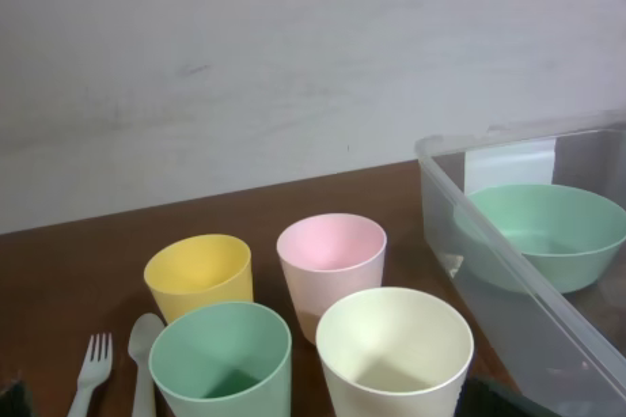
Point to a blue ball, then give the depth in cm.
not found

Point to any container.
<522, 294>

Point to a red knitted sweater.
red knitted sweater not found

